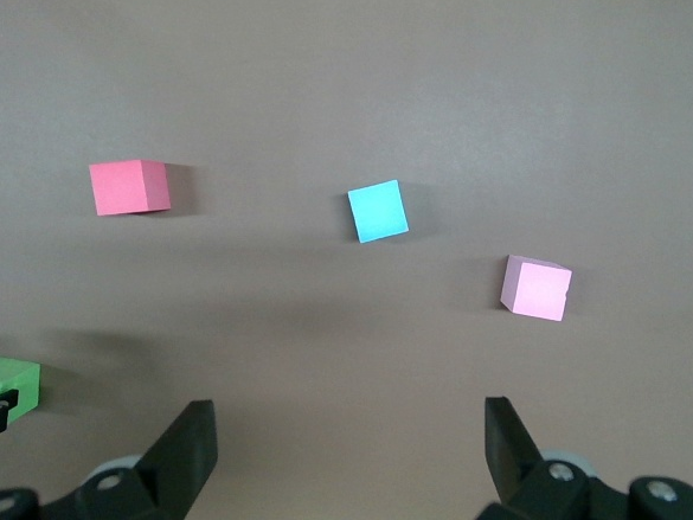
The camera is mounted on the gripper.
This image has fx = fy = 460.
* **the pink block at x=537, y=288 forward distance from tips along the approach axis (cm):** 37
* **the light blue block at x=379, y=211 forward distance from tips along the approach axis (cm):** 37
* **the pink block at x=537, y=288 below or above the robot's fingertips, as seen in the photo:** above
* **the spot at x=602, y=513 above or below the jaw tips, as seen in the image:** below
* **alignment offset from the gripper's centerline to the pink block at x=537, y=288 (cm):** 19 right, then 4 down
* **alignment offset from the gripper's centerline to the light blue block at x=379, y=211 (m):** 0.01 right, then 0.05 up
